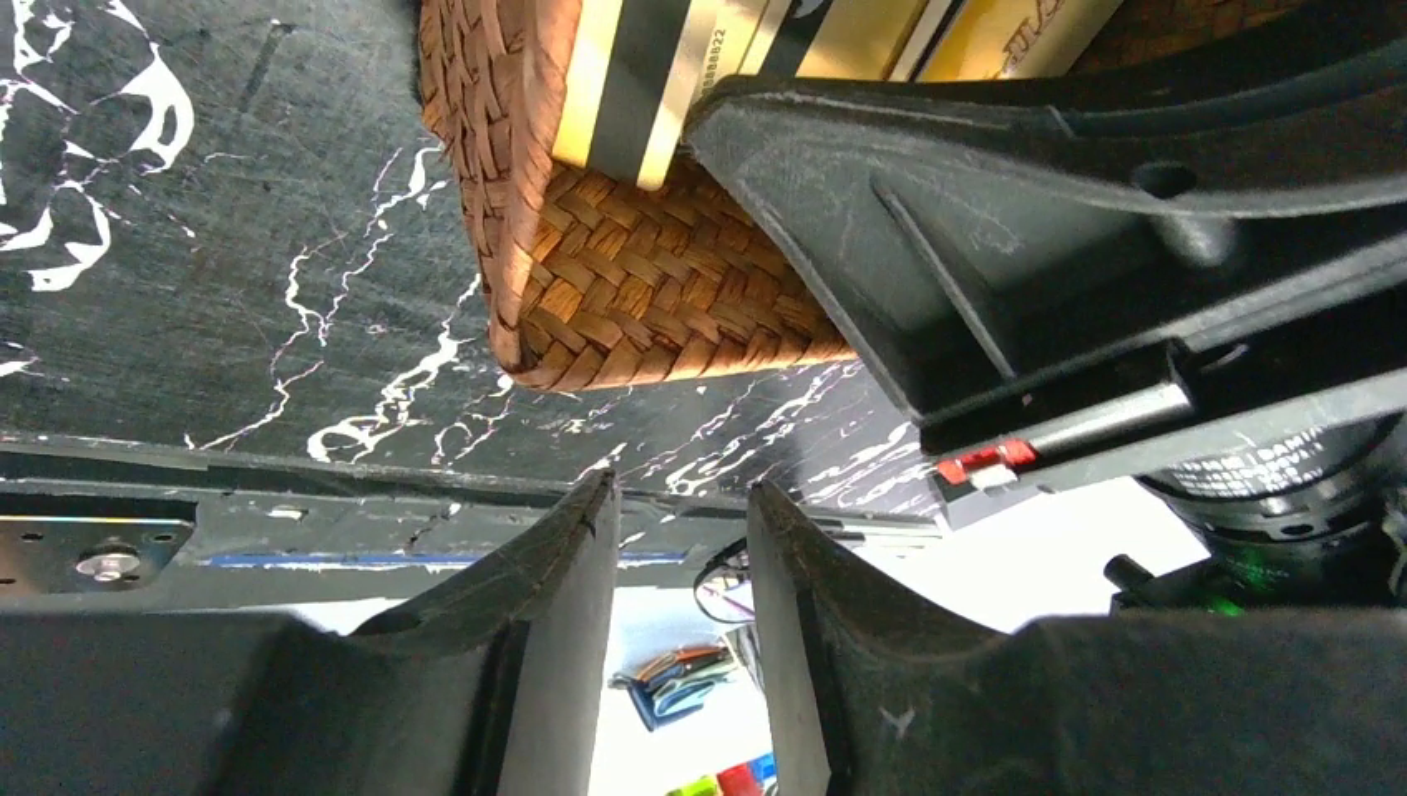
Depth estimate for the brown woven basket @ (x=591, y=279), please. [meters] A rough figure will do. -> roughly 0.16 m
